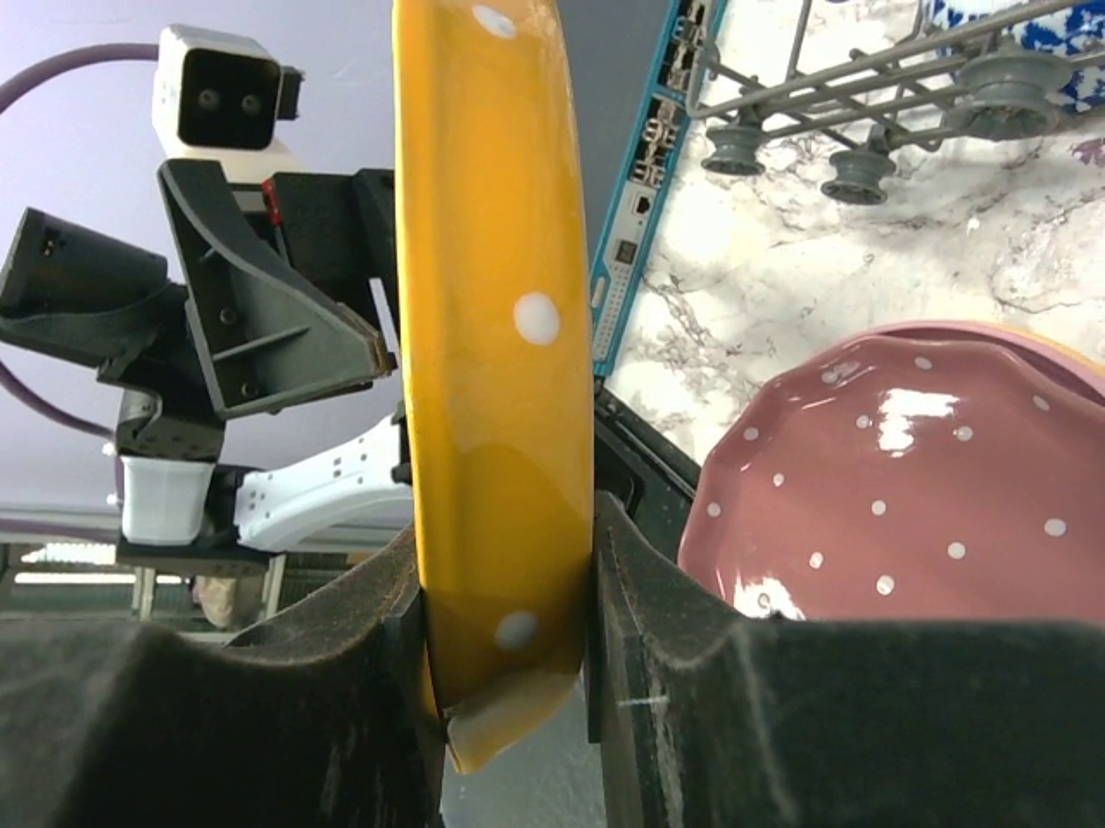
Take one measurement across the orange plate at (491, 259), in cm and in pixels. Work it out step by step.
Actual size ≈ 2.7 cm
Edge pixels: (405, 387), (591, 378)
Size in pixels = √((591 − 405)² + (387 − 378)²) = 186 px
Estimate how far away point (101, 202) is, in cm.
63.1
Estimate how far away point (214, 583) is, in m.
2.32
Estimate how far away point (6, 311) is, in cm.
29.5
